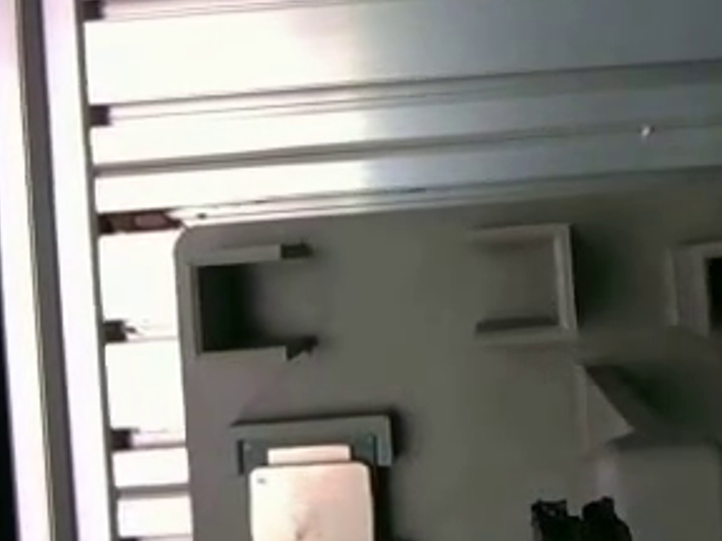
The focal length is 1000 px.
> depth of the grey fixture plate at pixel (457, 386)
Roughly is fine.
~36 centimeters
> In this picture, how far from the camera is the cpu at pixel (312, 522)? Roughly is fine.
~35 centimeters
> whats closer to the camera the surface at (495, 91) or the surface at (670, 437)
The surface at (670, 437)
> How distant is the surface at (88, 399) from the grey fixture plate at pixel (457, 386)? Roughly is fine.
~14 centimeters
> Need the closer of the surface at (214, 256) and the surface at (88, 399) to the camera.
The surface at (214, 256)
